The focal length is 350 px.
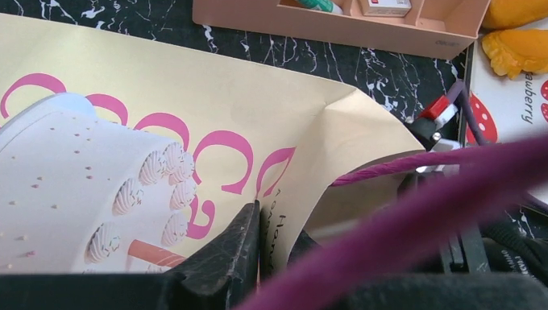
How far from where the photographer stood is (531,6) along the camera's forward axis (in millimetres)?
444

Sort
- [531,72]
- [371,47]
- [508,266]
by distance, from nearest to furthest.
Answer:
[508,266], [371,47], [531,72]

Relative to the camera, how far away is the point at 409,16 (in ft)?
1.322

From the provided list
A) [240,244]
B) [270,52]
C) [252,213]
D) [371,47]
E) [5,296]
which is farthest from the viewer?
[371,47]

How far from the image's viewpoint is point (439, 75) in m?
0.433

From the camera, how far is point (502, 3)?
426mm

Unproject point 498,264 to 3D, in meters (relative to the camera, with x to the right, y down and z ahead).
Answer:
(0.113, 0.055, 0.171)

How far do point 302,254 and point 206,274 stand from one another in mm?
26

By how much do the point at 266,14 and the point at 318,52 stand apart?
73mm

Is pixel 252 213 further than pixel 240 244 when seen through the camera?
Yes

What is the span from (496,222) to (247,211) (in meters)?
0.149

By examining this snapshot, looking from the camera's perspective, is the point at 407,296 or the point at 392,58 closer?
the point at 407,296

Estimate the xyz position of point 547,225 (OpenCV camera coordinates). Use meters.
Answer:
(0.312, 0.080, 0.390)

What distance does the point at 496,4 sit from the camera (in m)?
0.425

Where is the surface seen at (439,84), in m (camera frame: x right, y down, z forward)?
(0.202, -0.085, 0.427)

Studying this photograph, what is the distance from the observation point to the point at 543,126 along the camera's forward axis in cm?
43.7

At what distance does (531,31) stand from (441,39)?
0.488 feet

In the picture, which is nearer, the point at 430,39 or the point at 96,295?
the point at 96,295

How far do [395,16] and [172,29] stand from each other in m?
0.250

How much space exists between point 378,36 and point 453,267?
0.310 meters

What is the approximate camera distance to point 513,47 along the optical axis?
433mm

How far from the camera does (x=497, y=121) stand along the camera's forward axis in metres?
0.424

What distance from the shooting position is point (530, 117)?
0.441 metres
